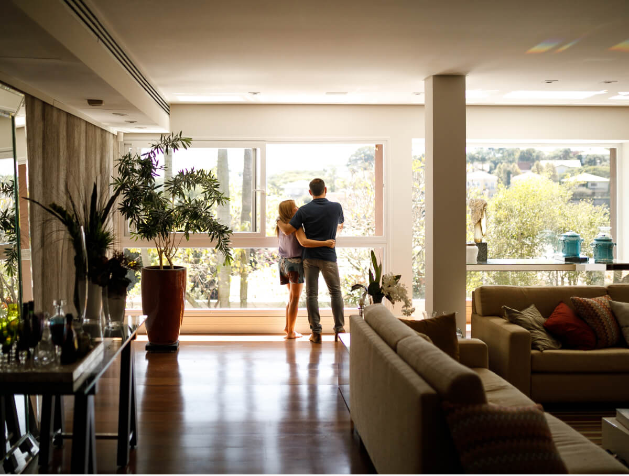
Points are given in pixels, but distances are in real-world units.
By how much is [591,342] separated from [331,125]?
364 cm

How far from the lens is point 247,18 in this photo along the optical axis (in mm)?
3305

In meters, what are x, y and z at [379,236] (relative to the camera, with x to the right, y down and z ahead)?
(0.77, -0.02, 6.40)

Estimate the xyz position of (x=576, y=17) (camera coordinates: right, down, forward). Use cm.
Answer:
(163, -137, 336)

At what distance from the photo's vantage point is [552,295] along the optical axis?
4.35 m

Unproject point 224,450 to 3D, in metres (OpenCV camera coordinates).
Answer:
(-0.51, 1.20, 3.05)

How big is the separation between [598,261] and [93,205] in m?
4.80

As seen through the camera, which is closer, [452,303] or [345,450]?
[345,450]

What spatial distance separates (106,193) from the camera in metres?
5.47

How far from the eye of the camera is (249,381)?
436 centimetres

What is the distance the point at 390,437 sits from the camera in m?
2.30

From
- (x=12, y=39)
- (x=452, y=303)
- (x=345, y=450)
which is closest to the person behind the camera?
(x=12, y=39)

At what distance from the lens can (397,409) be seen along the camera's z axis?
218 centimetres

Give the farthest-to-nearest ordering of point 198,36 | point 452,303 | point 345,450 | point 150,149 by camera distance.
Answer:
point 150,149 → point 452,303 → point 198,36 → point 345,450

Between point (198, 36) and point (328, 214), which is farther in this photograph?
point (328, 214)

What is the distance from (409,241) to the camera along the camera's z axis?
20.7 ft

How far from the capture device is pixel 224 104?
20.5ft

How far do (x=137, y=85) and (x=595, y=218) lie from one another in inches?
220

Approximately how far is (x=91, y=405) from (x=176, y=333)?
3.41 m

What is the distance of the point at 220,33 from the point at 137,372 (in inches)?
111

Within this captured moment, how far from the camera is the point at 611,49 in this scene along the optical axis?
4055 mm

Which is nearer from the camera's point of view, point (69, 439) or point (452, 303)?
point (69, 439)

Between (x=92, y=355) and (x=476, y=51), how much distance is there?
11.1 feet
